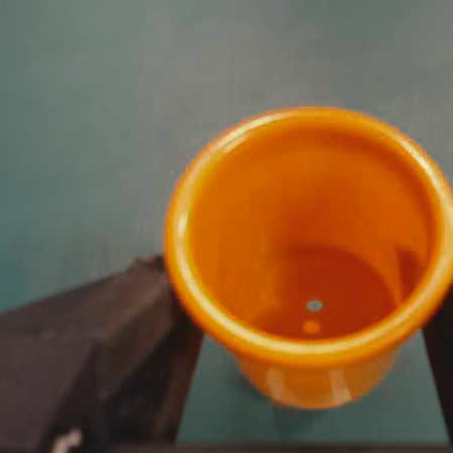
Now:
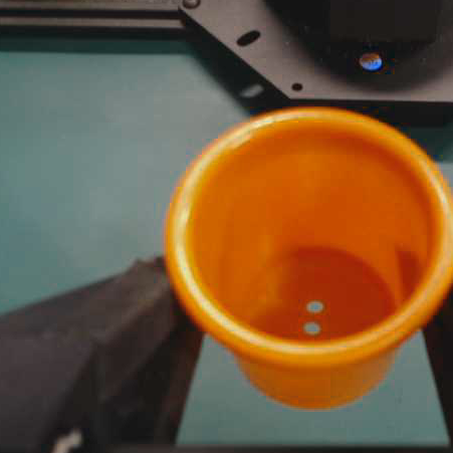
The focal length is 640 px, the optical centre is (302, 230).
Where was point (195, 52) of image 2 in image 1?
out of view
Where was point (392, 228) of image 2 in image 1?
moved
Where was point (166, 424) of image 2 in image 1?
on the gripper
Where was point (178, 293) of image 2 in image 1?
on the gripper
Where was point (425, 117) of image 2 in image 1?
out of view
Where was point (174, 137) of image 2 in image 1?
out of view
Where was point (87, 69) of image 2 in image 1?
out of view
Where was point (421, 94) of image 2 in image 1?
out of view
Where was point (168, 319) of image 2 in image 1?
on the gripper
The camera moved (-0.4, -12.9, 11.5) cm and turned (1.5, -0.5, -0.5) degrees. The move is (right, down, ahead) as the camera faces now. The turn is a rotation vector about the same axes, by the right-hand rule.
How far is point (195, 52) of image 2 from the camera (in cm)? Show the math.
Same point in image 1: out of view, so can't triangulate
Estimated depth ≈ 28.4 cm
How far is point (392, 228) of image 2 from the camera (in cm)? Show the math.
Same point in image 1: it moved, so can't triangulate
Estimated depth ≈ 14.3 cm
